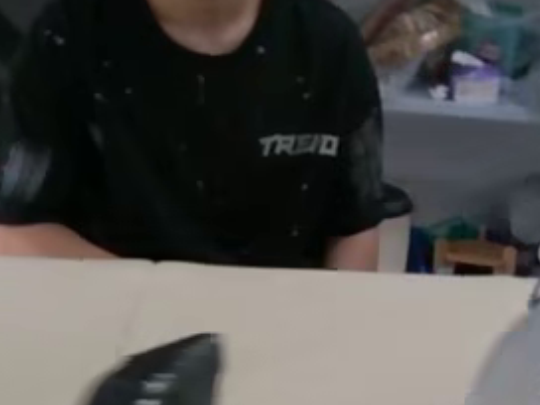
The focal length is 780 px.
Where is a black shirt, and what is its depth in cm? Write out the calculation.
Location: (167, 151)
Edges: (5, 99), (380, 122)
Size in the image = √((380 − 5)² + (122 − 99)²) = 376 px
Real size ≈ 44.2 cm
Depth = focal length × real size / size in the image = 780 × 44.2 / 376 = 91.7 cm
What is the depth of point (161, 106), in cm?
88.6
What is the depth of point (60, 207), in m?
0.903
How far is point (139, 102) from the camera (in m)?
0.882
